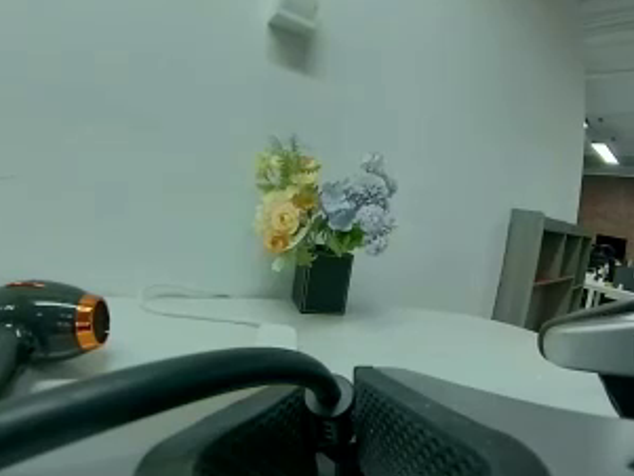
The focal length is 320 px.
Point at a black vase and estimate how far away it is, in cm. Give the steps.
Location: (323, 281)
Edges: (293, 283), (348, 283)
Apparent span = 348 - 293 = 55 px
True span ≈ 10.5 cm
Distance from the camera = focal length * true span / apparent span = 320 * 10.5 / 55 = 61.1 cm
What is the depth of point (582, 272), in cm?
155.3
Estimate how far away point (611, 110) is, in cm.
330.1
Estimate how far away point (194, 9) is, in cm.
51.0
